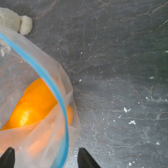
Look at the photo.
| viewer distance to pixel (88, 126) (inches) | 11 |
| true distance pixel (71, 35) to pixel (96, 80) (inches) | 6 |
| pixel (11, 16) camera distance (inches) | 12 |
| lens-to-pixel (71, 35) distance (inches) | 13 |
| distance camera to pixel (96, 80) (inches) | 12 |
